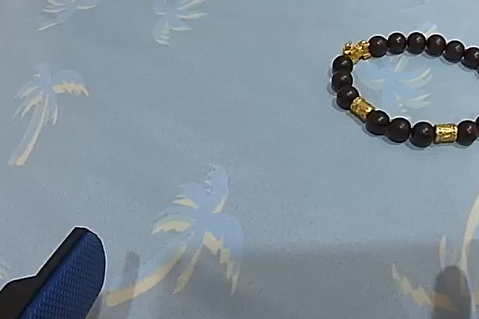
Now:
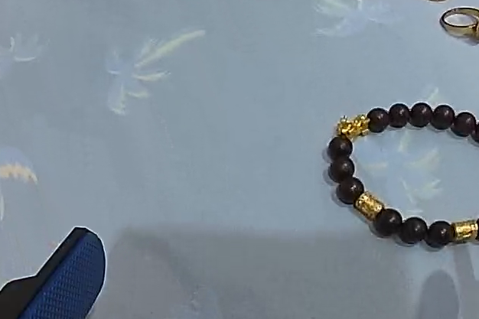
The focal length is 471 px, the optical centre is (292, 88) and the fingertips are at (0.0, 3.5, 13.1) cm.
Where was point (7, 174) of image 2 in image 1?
[62, 90]
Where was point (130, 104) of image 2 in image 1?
[172, 36]
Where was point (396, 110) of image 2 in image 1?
[394, 38]
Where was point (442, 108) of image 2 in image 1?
[434, 37]
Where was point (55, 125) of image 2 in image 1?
[108, 54]
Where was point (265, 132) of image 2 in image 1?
[281, 56]
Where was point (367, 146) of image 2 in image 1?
[367, 67]
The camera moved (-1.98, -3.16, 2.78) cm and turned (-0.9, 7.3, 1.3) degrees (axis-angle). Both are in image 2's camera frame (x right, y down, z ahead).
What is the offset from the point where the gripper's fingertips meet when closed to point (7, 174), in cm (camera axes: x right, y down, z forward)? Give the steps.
Same point in image 1: (62, 90)
Lens distortion: too large to triangulate
Depth by eye: about 15.0 cm
Right of the camera: about -10.6 cm
Down from the camera: about 3.2 cm
Offset = (right, down, depth) - fingertips = (-10.6, 3.2, 15.0) - (0.0, 3.5, 13.1) = (-10.6, -0.3, 1.9) cm
Would the fingertips close on that exact spot? no
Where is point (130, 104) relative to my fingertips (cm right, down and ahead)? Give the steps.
Same point in image 1: (172, 36)
Lens distortion: small
Corrected for the turn = (172, 36) rotated by (0.9, -7.3, -1.3) degrees = (104, 30)
Disparity in y = 30 - 104 = -74 px
Pixels from centre = 30 - 88 = -58 px
Depth = (focal length * move down - pixels from centre * move ahead) / disparity = (471 * (-3.16) - (-58) * 2.78) / (-74) = (-1488.36 - (-161.24)) / (-74) = -1327.12 / (-74) = 17.9 cm
Right of the camera: about -6.5 cm
Down from the camera: about 0.6 cm
Offset = (right, down, depth) - fingertips = (-6.5, 0.6, 17.9) - (0.0, 3.5, 13.1) = (-6.5, -2.9, 4.8) cm
Would the fingertips close on that exact spot? no
